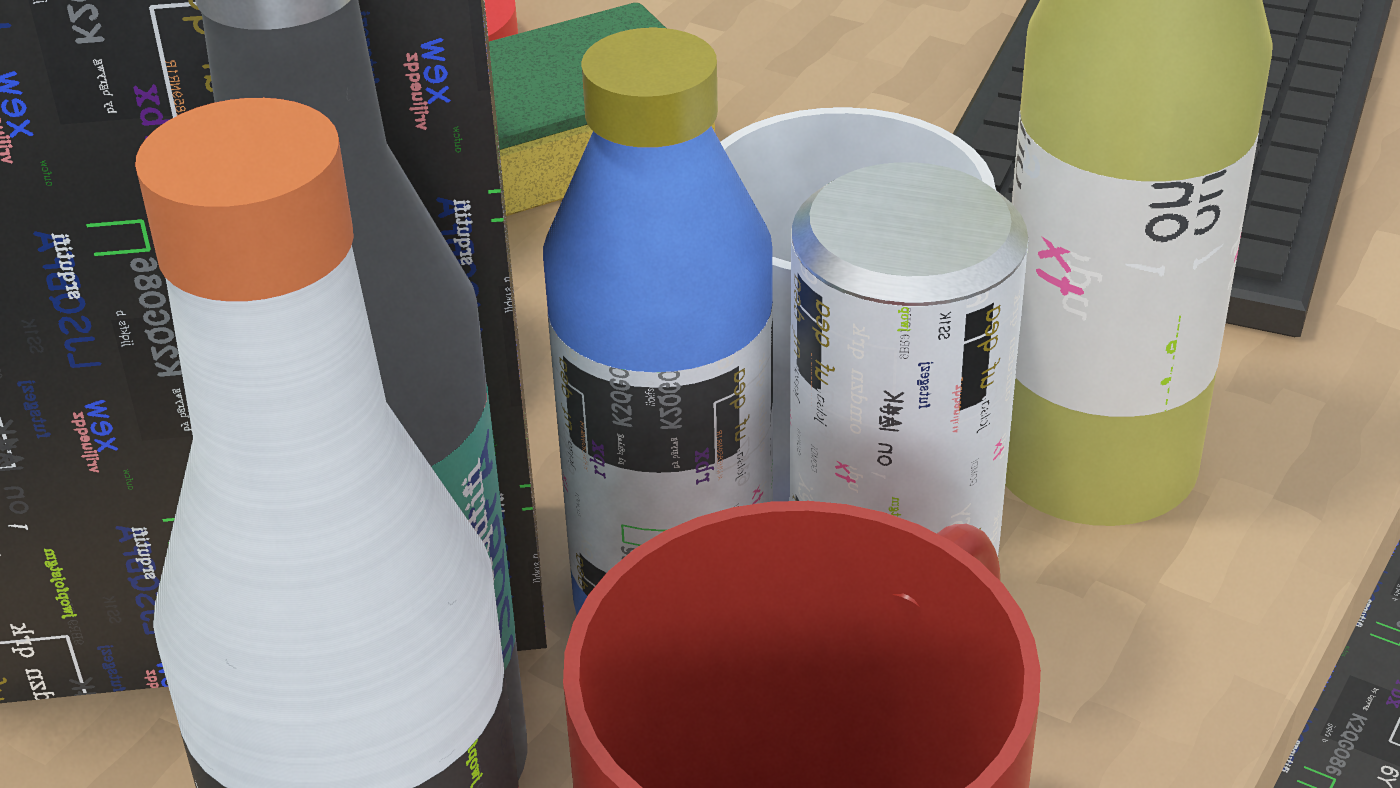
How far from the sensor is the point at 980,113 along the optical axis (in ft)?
2.354

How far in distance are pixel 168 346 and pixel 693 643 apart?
13.9 cm

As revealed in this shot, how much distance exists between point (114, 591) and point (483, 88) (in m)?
0.170

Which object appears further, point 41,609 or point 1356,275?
point 1356,275

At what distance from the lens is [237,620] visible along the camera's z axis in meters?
0.337

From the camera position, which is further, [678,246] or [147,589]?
[147,589]

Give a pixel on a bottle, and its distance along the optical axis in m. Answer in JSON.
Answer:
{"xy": [305, 491], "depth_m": 0.328}

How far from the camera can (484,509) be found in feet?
1.474

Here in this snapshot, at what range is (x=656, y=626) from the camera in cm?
42.2

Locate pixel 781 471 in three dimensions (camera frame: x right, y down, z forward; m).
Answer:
(0.022, 0.021, 0.561)

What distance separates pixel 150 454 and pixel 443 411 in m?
0.101

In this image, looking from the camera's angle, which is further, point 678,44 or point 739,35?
point 739,35

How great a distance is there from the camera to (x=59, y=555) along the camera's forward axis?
0.502 m

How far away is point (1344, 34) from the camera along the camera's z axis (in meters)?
0.748

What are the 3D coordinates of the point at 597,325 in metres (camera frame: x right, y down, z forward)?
(-0.024, -0.016, 0.471)

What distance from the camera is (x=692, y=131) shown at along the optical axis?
1.482 feet

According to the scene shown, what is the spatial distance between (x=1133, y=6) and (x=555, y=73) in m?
0.273

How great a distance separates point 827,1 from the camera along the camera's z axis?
2.661 feet
